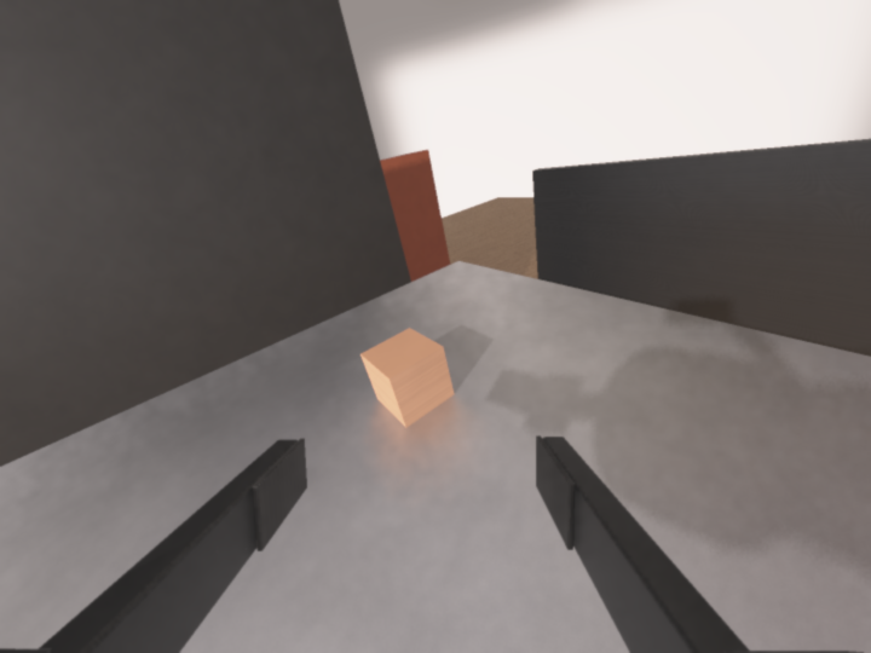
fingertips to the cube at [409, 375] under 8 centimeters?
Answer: No.
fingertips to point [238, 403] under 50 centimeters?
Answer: Yes.
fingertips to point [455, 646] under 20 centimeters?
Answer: Yes.
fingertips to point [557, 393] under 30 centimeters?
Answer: Yes.
